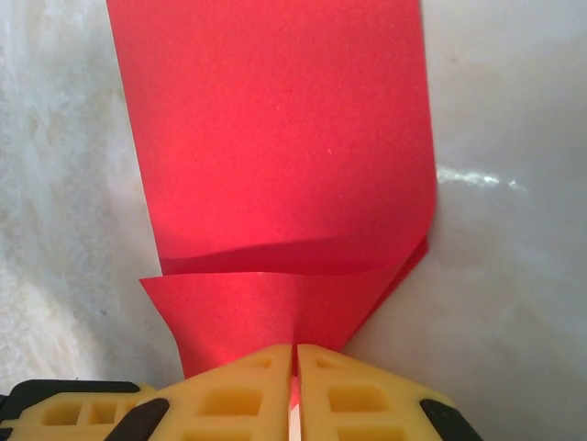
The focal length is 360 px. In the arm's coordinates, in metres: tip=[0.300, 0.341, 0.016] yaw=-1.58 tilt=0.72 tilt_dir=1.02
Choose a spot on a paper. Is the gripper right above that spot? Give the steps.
Paper: pixel (275, 138)
Going straight down, the gripper lands at: (308, 353)
Gap right in the image ≈ -0.008 m
Gap up in the image ≈ 0.057 m
Image right, in the arm's axes = (cos(yaw), sin(yaw)) = (cos(-1.58), sin(-1.58)) = (-0.009, -1.000)
Image up, in the arm's axes = (-sin(yaw), cos(yaw)) = (1.000, -0.009)
Move = gap right × image right + gap up × image up = -0.008 × (-0.009, -1.000) + 0.057 × (1.000, -0.009) = (0.057, 0.007) m
Target = tip + move = (0.300, 0.341) + (0.057, 0.007) = (0.357, 0.348) m
Distance to move = √(0.057² + 0.007²) = 0.057 m
Lined up (within 0.02 m)? 0.057 ≥ 0.02, so no
